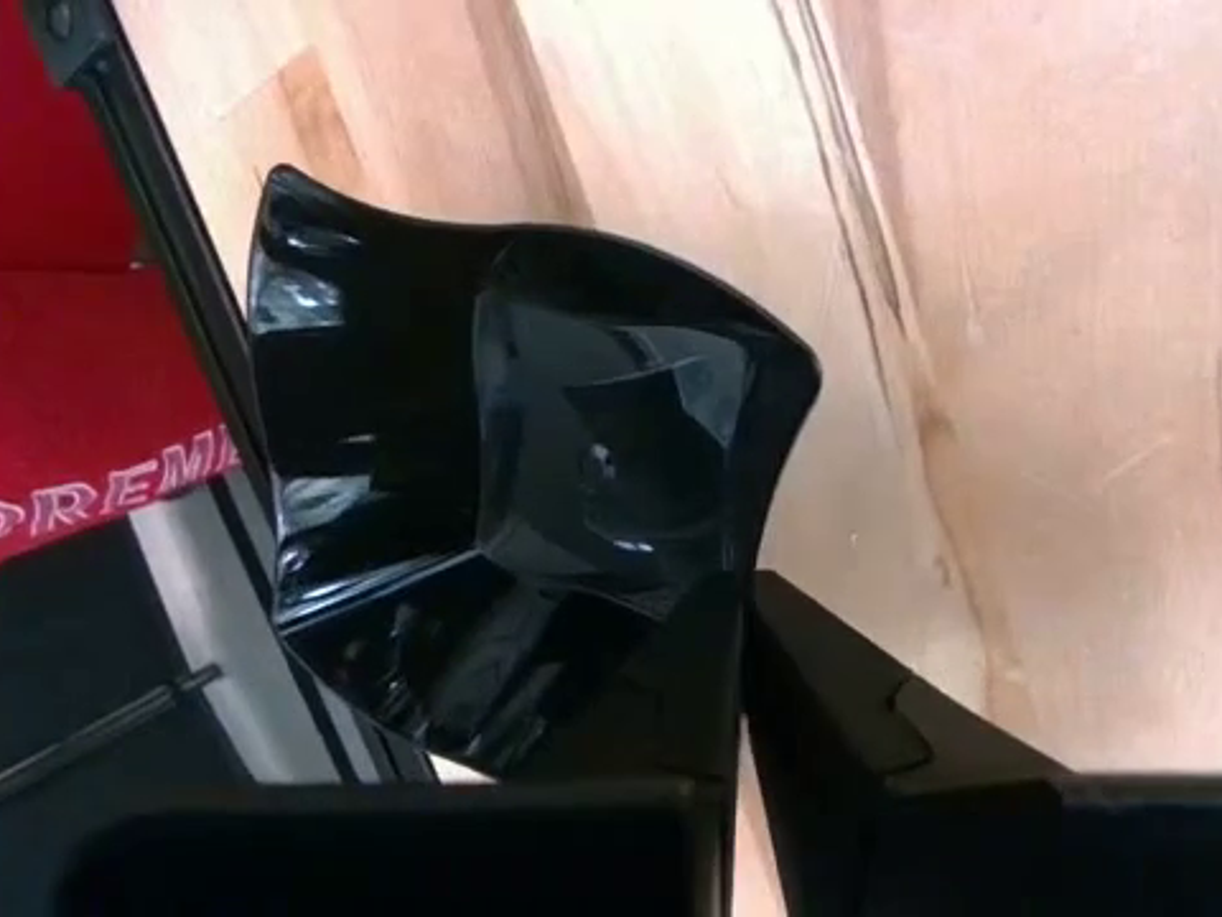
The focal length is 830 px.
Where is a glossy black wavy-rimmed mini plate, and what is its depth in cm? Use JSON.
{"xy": [538, 398], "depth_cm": 11.3}
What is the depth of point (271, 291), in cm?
11.9
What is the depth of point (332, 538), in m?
0.124
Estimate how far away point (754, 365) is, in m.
0.103
